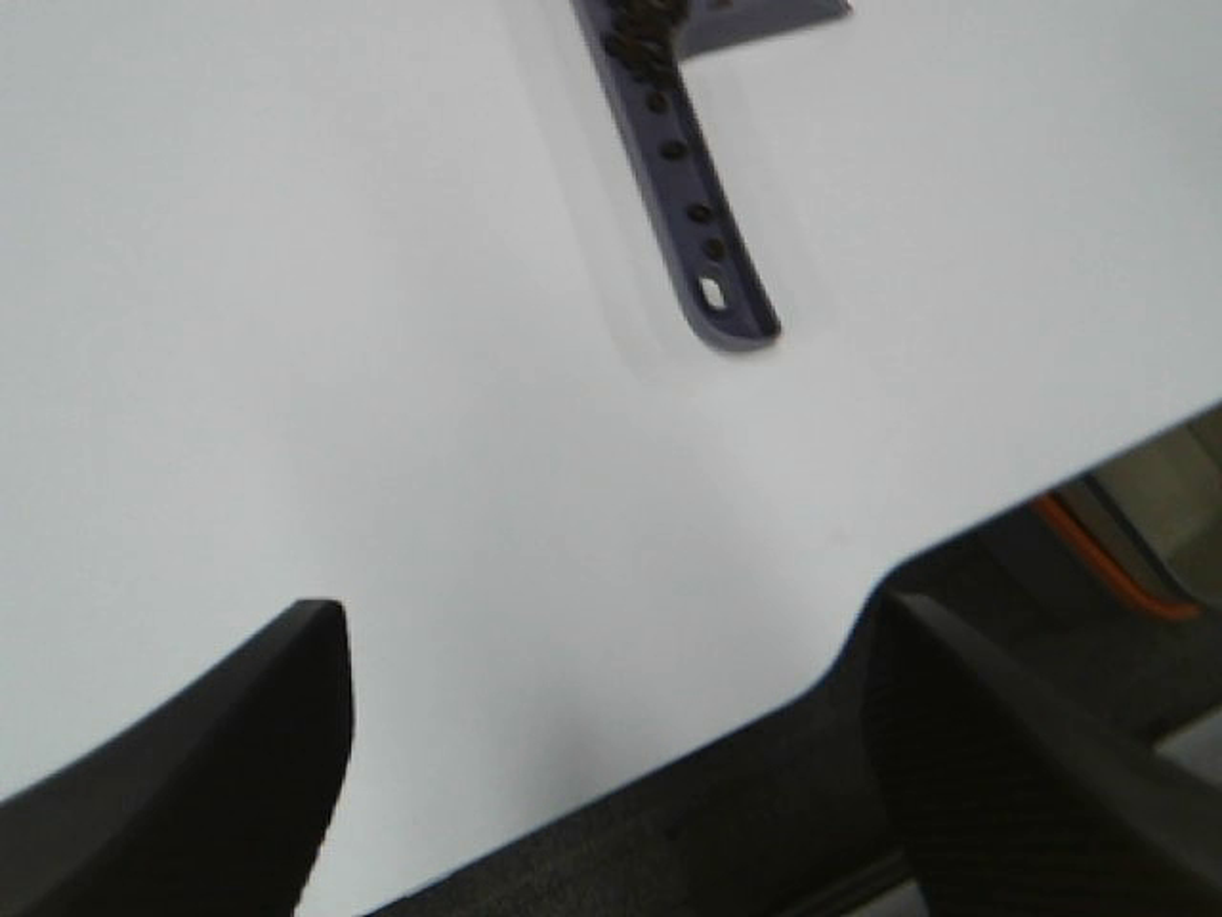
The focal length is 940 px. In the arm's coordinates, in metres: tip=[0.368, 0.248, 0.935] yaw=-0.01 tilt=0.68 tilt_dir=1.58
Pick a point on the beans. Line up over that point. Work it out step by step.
Beans: at (638, 35)
Going straight down, the gripper lands at: (599, 705)
Offset right in the image: about 0.013 m
Offset up in the image: about 0.273 m
Image right, in the arm's axes = (cos(yaw), sin(yaw)) = (cos(-0.01), sin(-0.01)) = (1.000, -0.010)
Image up, in the arm's axes = (-sin(yaw), cos(yaw)) = (0.010, 1.000)
Move = offset right * image right + offset up * image up = 0.013 * (1.000, -0.010) + 0.273 * (0.010, 1.000) = (0.016, 0.273) m
New position = tip + move = (0.368, 0.248) + (0.016, 0.273) = (0.384, 0.521) m
Distance to move = sqrt(0.016^2 + 0.273^2) = 0.273 m
Lined up before moving (within 0.02 m)? 0.273 >= 0.02, so no
